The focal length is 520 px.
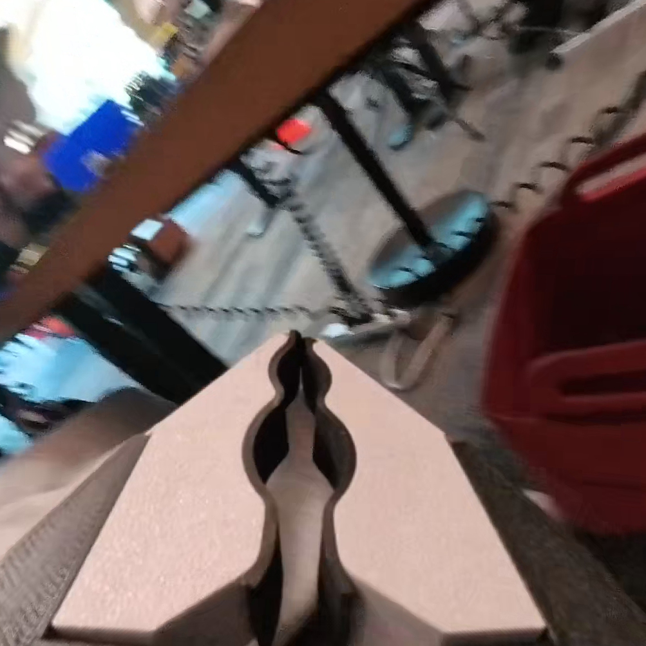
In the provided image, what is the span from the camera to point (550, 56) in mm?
1966

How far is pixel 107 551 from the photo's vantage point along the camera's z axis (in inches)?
2.68

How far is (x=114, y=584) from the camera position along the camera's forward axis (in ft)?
0.208

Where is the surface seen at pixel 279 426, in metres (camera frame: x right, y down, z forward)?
(-0.009, 0.022, 0.104)

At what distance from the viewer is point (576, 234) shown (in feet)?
2.728

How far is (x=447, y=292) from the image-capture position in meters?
1.373

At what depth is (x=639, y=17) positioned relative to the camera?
1.747 metres

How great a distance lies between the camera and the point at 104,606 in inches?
2.38

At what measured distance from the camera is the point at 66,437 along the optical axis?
40.5 cm

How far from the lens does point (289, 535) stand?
30.0 cm
